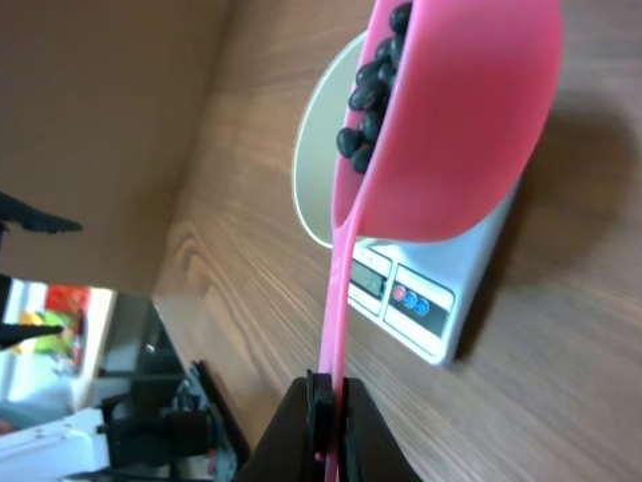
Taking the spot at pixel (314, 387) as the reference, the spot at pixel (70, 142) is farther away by thirty-two inches.
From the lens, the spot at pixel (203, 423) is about twenty-four inches away.
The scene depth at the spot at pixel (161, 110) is thirty-eight inches.
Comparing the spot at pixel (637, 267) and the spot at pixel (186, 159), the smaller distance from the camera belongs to the spot at pixel (637, 267).
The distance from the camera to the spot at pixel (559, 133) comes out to twelve inches.
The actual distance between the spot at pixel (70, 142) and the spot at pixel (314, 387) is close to thirty-nine inches.
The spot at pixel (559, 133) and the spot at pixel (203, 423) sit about twenty-two inches from each other.
